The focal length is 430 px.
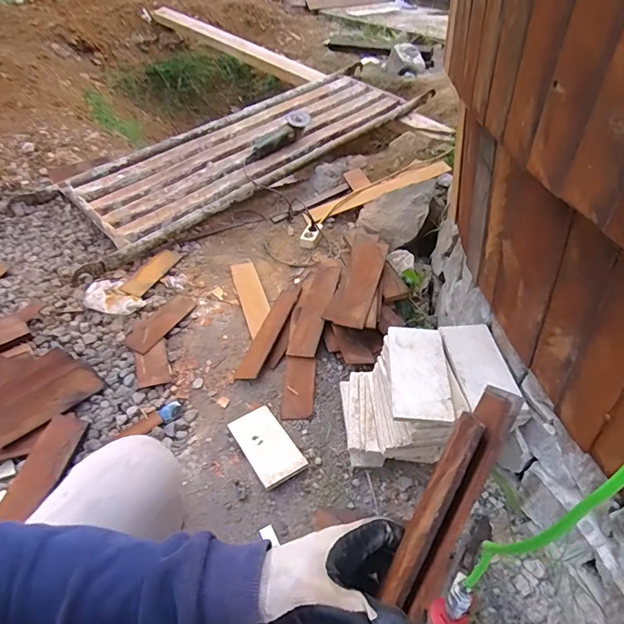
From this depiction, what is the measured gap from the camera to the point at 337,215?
1638 mm

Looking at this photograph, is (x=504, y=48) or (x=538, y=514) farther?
(x=538, y=514)

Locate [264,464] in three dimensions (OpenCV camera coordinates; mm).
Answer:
(-99, 319, 895)

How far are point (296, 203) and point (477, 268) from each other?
0.920m

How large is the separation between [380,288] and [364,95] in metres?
1.373

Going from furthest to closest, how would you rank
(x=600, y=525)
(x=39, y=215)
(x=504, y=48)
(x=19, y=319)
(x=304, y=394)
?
(x=39, y=215) > (x=19, y=319) > (x=304, y=394) > (x=600, y=525) > (x=504, y=48)

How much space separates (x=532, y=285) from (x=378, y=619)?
1.823ft

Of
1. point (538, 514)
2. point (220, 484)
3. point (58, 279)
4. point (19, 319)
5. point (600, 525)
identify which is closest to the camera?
point (600, 525)

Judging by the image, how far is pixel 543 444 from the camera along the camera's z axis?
0.729 metres

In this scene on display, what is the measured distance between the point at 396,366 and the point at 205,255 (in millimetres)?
937

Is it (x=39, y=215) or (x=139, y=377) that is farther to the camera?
(x=39, y=215)

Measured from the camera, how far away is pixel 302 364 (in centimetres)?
110.2

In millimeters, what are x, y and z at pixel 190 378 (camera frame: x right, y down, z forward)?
(-316, 174, 1119)

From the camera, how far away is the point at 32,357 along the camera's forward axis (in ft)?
3.578

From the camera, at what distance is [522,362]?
2.548 feet

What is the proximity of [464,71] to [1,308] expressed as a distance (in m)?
1.377

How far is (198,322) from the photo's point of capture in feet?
4.169

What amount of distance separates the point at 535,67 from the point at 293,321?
0.817m

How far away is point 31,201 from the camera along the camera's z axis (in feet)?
5.509

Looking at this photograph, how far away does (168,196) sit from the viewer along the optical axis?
5.413ft

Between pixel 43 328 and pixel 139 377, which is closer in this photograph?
pixel 139 377

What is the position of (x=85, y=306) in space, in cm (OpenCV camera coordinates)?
(-67.1, -1.5, 127.1)

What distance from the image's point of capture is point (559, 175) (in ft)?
1.620
